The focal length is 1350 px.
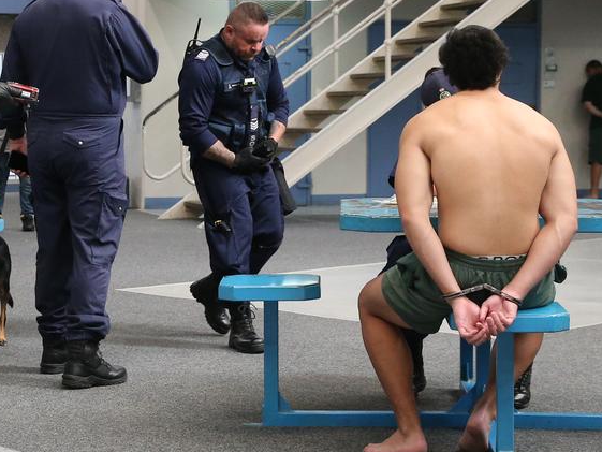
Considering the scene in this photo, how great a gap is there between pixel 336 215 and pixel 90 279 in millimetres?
8655

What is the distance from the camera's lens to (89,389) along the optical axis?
17.5 ft

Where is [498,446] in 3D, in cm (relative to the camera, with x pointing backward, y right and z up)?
(-415, 60, -66)

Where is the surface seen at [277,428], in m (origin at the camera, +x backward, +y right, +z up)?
(-4.71, -0.08, -0.70)

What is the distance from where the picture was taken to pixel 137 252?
10.3m

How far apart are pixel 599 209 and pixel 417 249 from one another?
3.60 ft

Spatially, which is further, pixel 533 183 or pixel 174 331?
pixel 174 331

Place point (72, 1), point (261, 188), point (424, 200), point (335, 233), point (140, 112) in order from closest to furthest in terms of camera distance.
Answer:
1. point (424, 200)
2. point (72, 1)
3. point (261, 188)
4. point (335, 233)
5. point (140, 112)

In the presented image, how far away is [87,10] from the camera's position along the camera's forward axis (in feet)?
17.4

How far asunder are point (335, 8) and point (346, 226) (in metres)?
9.15

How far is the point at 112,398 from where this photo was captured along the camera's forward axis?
5.15 metres

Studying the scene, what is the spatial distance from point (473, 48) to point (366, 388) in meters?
1.70

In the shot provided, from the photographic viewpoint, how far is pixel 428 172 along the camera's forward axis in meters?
4.18

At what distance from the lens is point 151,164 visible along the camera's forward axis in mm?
14373

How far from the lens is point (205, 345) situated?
6.38 metres

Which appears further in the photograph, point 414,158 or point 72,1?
point 72,1

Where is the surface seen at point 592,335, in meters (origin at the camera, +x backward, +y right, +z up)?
(-6.68, 1.41, -0.53)

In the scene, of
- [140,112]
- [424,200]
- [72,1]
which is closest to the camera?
[424,200]

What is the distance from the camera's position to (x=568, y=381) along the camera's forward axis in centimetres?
559

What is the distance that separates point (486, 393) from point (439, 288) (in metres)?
0.55

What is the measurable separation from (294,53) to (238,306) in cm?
894

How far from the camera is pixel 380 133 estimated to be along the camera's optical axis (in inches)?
603

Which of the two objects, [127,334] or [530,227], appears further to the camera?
[127,334]
